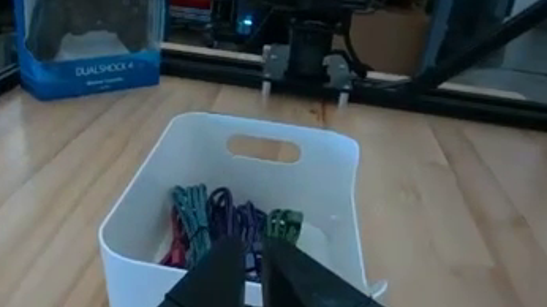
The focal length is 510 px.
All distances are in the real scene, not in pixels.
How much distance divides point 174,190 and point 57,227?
0.309 feet

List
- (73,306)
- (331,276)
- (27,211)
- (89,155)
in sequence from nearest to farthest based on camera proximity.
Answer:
(331,276)
(73,306)
(27,211)
(89,155)

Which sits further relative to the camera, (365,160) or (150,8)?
(150,8)

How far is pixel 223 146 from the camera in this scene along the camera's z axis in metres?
0.399

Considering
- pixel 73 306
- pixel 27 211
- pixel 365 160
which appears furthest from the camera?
pixel 365 160

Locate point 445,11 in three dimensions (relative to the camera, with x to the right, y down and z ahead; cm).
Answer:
(76.7, -64.0, 245.1)

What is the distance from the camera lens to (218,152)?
40.0 centimetres

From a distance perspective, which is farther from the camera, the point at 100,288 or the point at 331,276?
the point at 100,288

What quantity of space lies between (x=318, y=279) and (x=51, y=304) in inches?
10.51

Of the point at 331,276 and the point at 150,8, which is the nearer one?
the point at 331,276

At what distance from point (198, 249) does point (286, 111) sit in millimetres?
381

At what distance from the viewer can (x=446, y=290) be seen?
1.241ft

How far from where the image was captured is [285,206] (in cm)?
41.5

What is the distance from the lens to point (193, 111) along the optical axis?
2.065ft

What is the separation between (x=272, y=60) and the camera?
757 millimetres

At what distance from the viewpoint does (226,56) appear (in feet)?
2.726

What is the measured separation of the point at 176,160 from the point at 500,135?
493 mm

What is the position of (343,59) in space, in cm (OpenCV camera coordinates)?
(9.7, -13.3, 74.8)

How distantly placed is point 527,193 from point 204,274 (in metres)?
0.539

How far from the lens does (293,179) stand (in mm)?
407

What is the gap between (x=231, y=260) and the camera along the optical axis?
9.0 cm

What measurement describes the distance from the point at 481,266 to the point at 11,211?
36.9 centimetres

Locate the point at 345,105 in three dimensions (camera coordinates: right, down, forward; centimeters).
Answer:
(9.7, -6.6, 72.8)
